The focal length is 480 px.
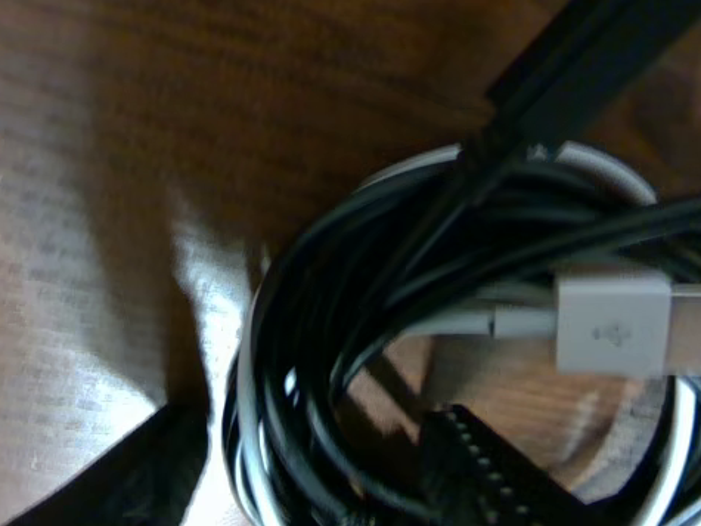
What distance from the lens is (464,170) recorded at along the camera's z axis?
0.063 m

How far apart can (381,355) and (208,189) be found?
0.046 m

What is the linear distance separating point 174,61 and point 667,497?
11.6cm

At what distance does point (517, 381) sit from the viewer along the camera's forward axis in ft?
0.356

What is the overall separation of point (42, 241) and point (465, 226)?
2.64 inches

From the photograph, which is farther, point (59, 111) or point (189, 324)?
point (189, 324)

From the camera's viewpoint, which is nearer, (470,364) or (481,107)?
(481,107)

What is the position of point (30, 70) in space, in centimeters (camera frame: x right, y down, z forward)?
(-4.4, -2.7, 6.3)

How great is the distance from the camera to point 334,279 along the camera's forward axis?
0.073 metres

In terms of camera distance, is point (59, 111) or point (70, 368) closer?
point (59, 111)

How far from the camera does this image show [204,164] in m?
0.073

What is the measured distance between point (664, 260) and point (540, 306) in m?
0.021

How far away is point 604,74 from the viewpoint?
0.059m

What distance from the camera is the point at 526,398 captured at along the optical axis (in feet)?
0.367

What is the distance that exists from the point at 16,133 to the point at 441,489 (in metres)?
0.096

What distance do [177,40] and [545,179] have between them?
2.19 inches

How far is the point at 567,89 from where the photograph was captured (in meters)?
0.059

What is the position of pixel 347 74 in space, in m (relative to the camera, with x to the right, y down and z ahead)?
(-0.001, -0.028, 0.071)

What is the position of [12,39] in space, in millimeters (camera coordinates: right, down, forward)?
(-46, -30, 61)

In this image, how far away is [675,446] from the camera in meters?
0.092

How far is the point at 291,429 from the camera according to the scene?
77mm
